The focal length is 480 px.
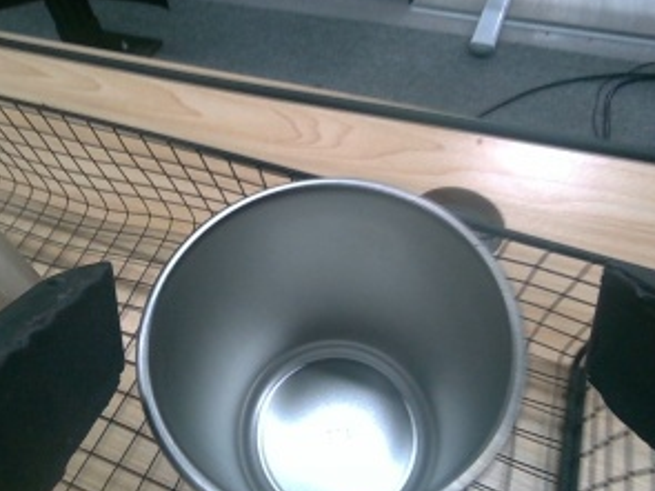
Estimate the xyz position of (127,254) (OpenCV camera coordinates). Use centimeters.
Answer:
(-10.5, 0.5, 24.9)

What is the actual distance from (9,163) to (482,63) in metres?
1.359

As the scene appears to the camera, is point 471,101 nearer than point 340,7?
Yes

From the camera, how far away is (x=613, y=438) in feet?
0.617

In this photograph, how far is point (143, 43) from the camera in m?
1.519

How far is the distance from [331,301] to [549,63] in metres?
1.502

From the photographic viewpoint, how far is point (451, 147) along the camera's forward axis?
28.7 cm

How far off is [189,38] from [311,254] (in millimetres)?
1634

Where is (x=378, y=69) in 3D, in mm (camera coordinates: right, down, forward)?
(146, -504, 1396)

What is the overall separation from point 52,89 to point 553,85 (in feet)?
4.322

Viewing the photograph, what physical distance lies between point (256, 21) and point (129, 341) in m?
1.575

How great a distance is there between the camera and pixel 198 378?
0.331 feet

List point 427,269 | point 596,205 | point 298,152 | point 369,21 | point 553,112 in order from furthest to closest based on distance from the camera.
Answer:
point 369,21
point 553,112
point 298,152
point 596,205
point 427,269

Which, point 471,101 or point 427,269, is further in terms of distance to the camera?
point 471,101

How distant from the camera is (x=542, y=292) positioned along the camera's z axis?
228 millimetres

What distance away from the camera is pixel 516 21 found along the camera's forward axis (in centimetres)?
150.5

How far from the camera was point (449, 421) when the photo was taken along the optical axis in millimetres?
107

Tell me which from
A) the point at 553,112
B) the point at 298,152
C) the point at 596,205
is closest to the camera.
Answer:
the point at 596,205

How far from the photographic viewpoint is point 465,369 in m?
0.106

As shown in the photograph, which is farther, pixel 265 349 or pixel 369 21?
pixel 369 21

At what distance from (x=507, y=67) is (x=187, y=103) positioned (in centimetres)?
127.8

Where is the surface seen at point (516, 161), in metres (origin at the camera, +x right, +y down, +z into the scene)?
(0.107, -0.048, 0.279)

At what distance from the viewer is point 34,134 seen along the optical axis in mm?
310
